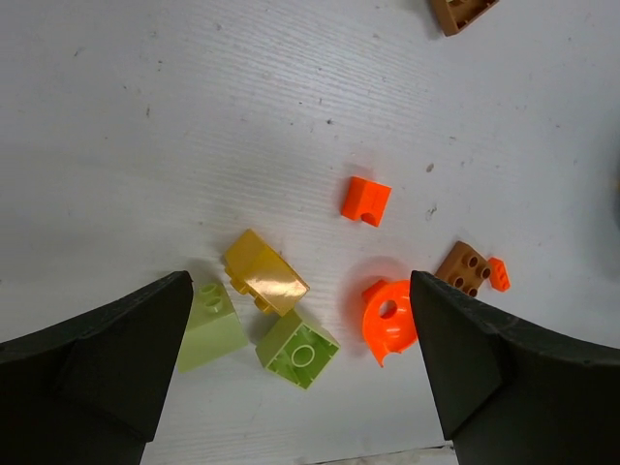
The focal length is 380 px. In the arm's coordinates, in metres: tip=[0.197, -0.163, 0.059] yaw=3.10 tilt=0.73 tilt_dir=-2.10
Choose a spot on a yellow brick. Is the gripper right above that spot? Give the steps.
Yellow brick: at (266, 285)
Spot straight below the gripper: (280, 262)
Offset right in the picture ≈ -0.007 m
Offset up in the picture ≈ -0.009 m
Picture right, in the arm's axes = (cos(yaw), sin(yaw)) = (cos(3.10), sin(3.10)) = (-0.999, 0.042)
Picture up, in the arm's axes = (-sin(yaw), cos(yaw)) = (-0.042, -0.999)
Move = offset right · picture right + offset up · picture up = -0.007 · (-0.999, 0.042) + (-0.009) · (-0.042, -0.999) = (0.007, 0.009) m
New position = tip + move = (0.197, -0.163) + (0.007, 0.009) = (0.204, -0.154) m
Length of the move = √(0.007² + 0.009²) = 0.011 m
Lined up (within 0.02 m)? 0.011 < 0.02, so yes
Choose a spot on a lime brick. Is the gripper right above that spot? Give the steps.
Lime brick: at (212, 326)
Spot straight below the gripper: (280, 262)
Offset right in the picture ≈ -0.032 m
Offset up in the picture ≈ -0.024 m
Picture right, in the arm's axes = (cos(yaw), sin(yaw)) = (cos(3.10), sin(3.10)) = (-0.999, 0.042)
Picture up, in the arm's axes = (-sin(yaw), cos(yaw)) = (-0.042, -0.999)
Move = offset right · picture right + offset up · picture up = -0.032 · (-0.999, 0.042) + (-0.024) · (-0.042, -0.999) = (0.033, 0.023) m
New position = tip + move = (0.197, -0.163) + (0.033, 0.023) = (0.230, -0.140) m
Length of the move = √(0.033² + 0.023²) = 0.040 m
Lined up (within 0.02 m)? 0.040 ≥ 0.02, so no
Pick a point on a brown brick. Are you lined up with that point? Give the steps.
Brown brick: at (468, 268)
Spot straight below the gripper: (280, 262)
Offset right in the picture ≈ 0.133 m
Offset up in the picture ≈ -0.028 m
Picture right, in the arm's axes = (cos(yaw), sin(yaw)) = (cos(3.10), sin(3.10)) = (-0.999, 0.042)
Picture up, in the arm's axes = (-sin(yaw), cos(yaw)) = (-0.042, -0.999)
Move = offset right · picture right + offset up · picture up = 0.133 · (-0.999, 0.042) + (-0.028) · (-0.042, -0.999) = (-0.132, 0.034) m
New position = tip + move = (0.197, -0.163) + (-0.132, 0.034) = (0.065, -0.129) m
Length of the move = √((-0.132)² + 0.034²) = 0.136 m
Lined up (within 0.02 m)? 0.136 ≥ 0.02, so no
